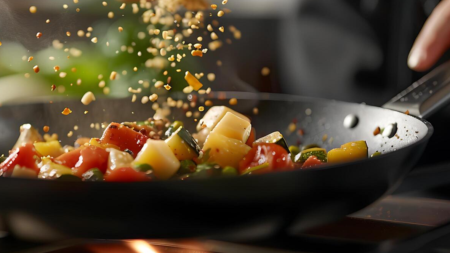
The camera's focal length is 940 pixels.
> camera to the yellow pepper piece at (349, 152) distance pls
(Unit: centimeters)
Somewhere near 48.4 centimeters.
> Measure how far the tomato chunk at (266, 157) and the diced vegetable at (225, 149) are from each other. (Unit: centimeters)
About 3.0 centimeters, straight-line.
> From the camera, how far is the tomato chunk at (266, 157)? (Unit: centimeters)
Roughly 46.5 centimeters.
